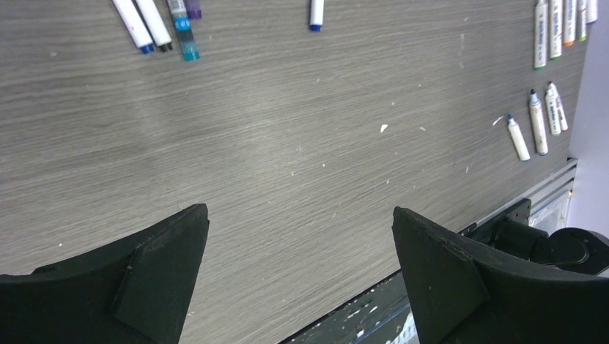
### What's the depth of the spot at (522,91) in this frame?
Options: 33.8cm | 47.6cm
47.6cm

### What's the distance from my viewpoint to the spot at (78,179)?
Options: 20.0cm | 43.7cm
20.0cm

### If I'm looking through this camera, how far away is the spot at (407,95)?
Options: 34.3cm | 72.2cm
34.3cm

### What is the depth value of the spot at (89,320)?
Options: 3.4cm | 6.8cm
6.8cm

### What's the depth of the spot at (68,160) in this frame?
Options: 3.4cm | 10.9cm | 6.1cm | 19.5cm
19.5cm

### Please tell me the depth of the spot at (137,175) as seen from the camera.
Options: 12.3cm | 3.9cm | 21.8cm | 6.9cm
21.8cm

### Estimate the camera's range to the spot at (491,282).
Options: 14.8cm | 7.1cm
7.1cm

